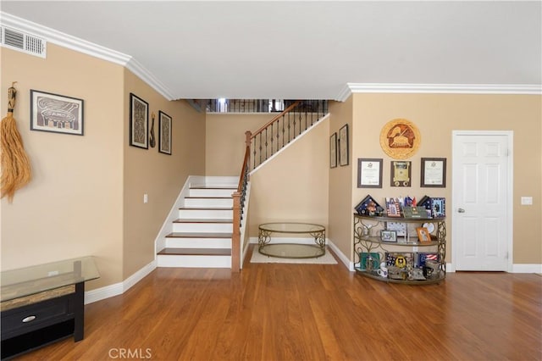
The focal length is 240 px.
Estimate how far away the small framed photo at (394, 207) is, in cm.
359.4
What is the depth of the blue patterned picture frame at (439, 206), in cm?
372.9
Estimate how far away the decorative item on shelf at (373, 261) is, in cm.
365.9
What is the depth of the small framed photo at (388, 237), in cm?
354.1
